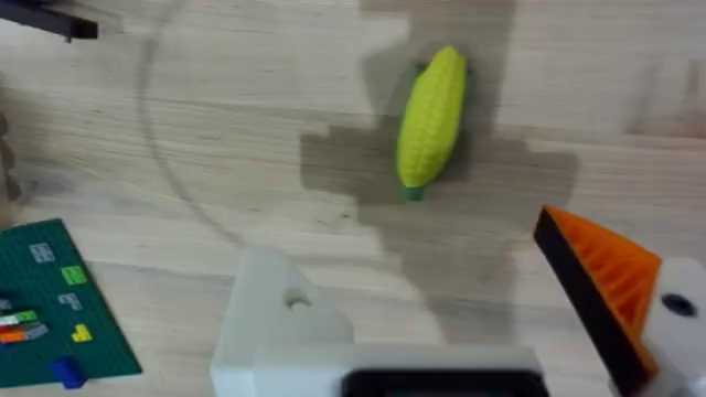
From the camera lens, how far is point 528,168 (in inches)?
10.60

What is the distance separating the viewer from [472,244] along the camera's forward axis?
0.30m

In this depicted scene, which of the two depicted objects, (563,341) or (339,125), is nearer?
(339,125)

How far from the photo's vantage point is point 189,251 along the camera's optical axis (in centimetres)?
32.2

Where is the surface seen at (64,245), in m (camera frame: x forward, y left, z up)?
(0.328, 0.233, -0.035)

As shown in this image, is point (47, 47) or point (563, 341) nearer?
point (47, 47)

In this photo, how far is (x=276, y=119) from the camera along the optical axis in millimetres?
272

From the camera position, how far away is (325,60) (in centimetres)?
25.4

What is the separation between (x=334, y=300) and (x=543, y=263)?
0.16 meters

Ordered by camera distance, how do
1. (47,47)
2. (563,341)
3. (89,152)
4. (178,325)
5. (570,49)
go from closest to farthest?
(570,49) < (47,47) < (89,152) < (563,341) < (178,325)

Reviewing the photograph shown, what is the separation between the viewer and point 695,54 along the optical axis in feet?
0.77

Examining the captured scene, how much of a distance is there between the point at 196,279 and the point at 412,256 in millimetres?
177

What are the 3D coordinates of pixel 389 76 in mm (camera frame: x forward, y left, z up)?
(254, -25, 80)

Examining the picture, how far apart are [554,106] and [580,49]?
3.5 centimetres

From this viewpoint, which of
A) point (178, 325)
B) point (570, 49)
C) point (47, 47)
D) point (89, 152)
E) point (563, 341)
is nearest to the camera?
point (570, 49)

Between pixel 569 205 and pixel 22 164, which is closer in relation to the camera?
pixel 569 205

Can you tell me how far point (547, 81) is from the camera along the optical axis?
0.811 feet

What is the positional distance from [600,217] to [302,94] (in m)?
0.22

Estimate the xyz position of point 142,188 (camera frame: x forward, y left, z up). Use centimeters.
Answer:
(30.2, 15.6, 1.1)

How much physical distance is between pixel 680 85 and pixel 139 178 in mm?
363

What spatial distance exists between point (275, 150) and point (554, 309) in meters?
0.24

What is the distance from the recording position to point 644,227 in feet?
0.91

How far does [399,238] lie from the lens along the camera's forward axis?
29.9cm
